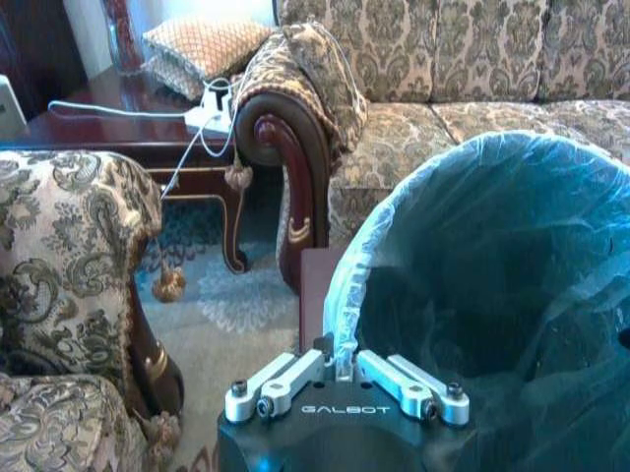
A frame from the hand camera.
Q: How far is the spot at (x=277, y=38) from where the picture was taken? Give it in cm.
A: I'd say 130.3 centimeters.
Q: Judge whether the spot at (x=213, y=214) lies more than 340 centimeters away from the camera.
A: No
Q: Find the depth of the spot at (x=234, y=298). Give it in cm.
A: It's about 136.3 centimeters away.
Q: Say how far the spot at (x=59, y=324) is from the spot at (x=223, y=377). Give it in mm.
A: It comes to 586 millimeters.
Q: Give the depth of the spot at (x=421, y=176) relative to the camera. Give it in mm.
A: Roughly 198 millimeters from the viewpoint.
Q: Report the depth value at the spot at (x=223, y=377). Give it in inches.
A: Looks like 44.3 inches.
